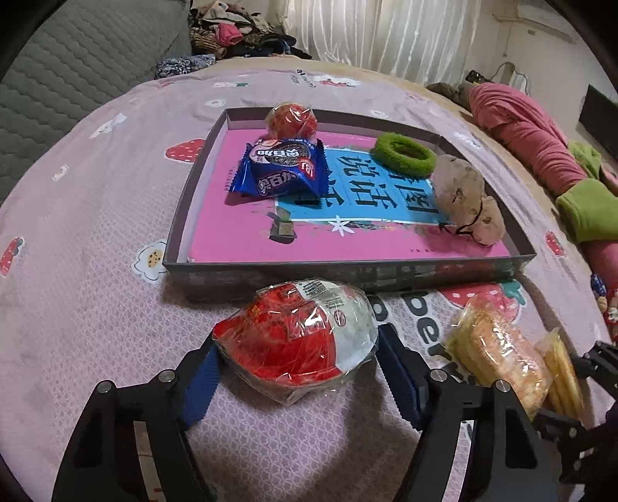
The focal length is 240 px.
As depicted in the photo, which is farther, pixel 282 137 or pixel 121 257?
pixel 282 137

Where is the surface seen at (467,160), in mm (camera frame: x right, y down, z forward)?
(214, -136, 239)

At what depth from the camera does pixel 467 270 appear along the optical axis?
143 millimetres

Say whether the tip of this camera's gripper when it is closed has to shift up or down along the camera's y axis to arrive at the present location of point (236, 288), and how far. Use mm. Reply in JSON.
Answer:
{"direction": "up", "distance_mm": 22}

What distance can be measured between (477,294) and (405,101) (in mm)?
578

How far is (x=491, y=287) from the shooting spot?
160 mm

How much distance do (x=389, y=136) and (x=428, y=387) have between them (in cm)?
27.3

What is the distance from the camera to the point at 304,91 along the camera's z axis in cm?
37.8

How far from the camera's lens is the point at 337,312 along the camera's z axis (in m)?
0.092

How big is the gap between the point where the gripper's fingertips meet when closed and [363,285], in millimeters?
42

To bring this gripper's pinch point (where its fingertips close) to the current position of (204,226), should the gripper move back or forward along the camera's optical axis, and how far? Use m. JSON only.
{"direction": "forward", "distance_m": 0.025}

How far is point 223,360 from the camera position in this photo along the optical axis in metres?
0.106

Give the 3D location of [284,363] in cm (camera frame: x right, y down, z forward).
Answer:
(-0.7, 3.6, 8.2)

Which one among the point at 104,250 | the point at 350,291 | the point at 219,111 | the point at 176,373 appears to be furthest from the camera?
the point at 219,111

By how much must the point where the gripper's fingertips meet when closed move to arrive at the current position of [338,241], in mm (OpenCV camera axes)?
(23, -50, 34)

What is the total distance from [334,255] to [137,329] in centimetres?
13.2

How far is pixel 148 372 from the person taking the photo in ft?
0.309

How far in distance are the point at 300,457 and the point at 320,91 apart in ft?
1.771

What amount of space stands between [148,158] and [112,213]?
0.093 m

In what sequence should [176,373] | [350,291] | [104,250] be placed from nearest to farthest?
[176,373], [350,291], [104,250]

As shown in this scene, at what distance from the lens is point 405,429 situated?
0.304 feet

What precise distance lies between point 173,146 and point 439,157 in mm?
283

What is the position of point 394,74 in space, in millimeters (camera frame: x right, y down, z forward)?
(961, -2043, 1823)

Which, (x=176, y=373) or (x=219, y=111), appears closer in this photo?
(x=176, y=373)

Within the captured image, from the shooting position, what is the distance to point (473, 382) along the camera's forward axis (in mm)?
107

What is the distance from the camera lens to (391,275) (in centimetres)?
13.4

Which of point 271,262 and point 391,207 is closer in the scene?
point 271,262
